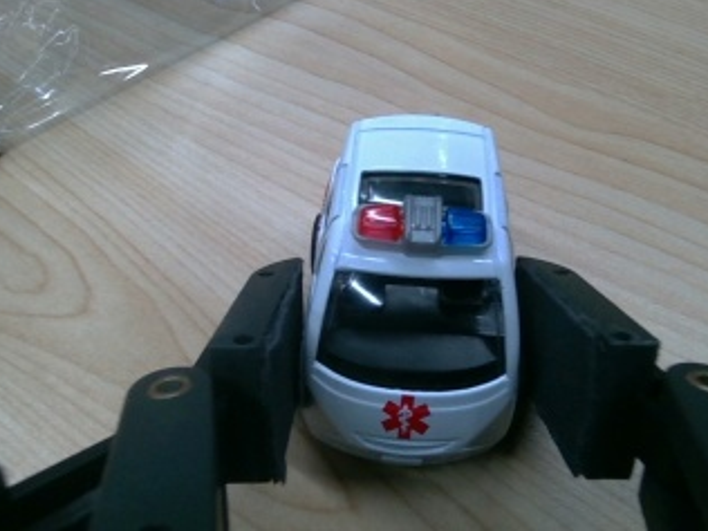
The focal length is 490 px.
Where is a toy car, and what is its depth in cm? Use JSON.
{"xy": [411, 323], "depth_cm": 7.9}
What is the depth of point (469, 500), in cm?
9.6
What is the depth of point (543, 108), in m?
0.152
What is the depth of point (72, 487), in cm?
6.0
